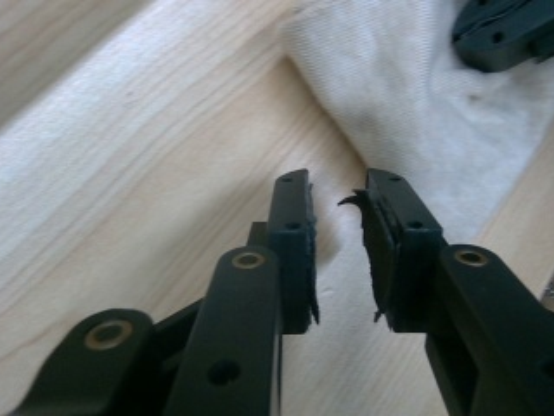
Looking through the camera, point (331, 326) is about 11.8 cm away.
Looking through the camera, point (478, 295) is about 5.8 cm away.
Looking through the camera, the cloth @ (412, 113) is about 11.2 cm away.
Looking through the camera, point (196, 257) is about 11.0 cm away.
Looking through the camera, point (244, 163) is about 11.5 cm away.
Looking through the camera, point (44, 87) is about 10.4 cm away.
